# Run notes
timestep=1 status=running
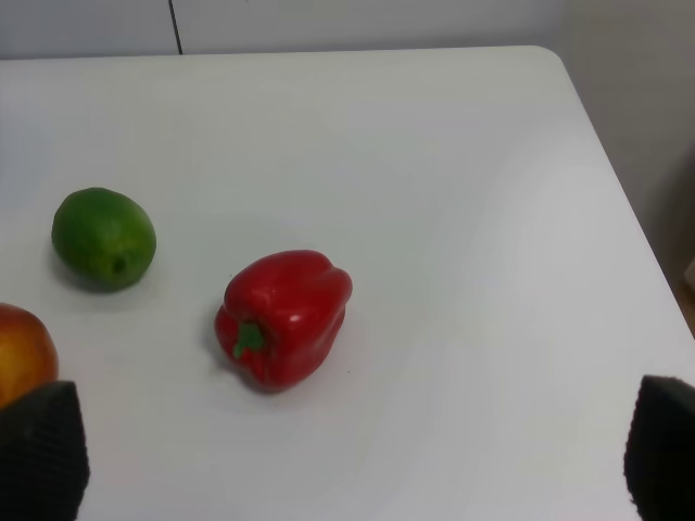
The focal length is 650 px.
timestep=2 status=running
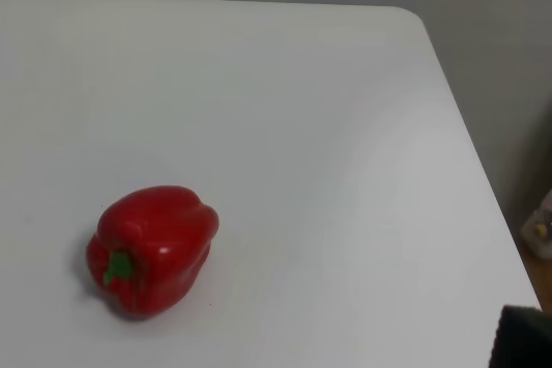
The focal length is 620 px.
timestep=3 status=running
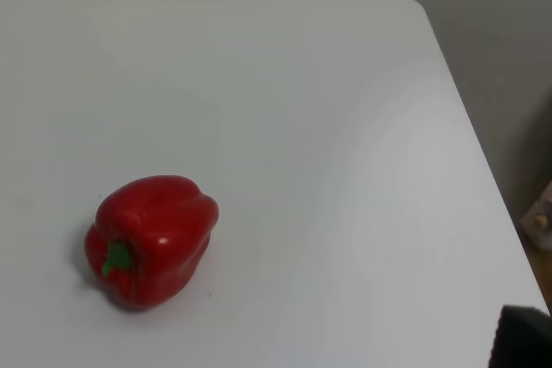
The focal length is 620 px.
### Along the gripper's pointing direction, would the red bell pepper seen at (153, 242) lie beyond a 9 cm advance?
Yes

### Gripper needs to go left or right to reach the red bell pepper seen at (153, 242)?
Left

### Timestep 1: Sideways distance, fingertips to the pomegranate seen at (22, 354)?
Left 18.1 cm

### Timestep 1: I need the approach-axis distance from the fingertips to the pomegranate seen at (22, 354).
Roughly 21.9 cm

